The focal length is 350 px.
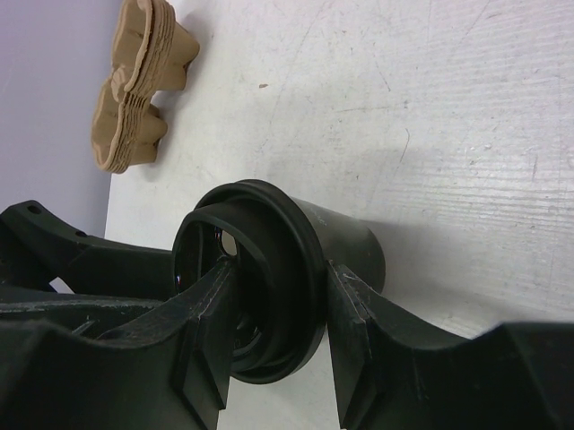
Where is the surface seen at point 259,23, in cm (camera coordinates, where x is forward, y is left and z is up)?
(32.7, 2.4, 17.7)

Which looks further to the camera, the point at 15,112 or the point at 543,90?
the point at 15,112

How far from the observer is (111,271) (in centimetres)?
21.1

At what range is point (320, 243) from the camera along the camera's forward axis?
0.14 meters

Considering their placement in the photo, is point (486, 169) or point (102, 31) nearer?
point (486, 169)

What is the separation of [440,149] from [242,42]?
0.782ft

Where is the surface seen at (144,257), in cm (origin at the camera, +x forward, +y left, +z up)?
(20.9, 8.3, -2.6)

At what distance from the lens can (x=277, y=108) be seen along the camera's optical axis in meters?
0.30

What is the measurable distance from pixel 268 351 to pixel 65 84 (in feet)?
2.06

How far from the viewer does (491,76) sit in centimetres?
17.9

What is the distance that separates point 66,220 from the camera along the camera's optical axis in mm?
607

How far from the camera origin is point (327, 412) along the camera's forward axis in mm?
234

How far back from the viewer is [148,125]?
433mm

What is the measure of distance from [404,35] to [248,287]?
18.3 centimetres

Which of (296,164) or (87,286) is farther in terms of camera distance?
(296,164)

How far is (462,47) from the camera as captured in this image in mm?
191

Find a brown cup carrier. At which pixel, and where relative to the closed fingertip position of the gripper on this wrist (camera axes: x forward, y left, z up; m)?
(139, 81), offset (0.228, 0.154, 0.162)

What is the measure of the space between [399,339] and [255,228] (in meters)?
0.07
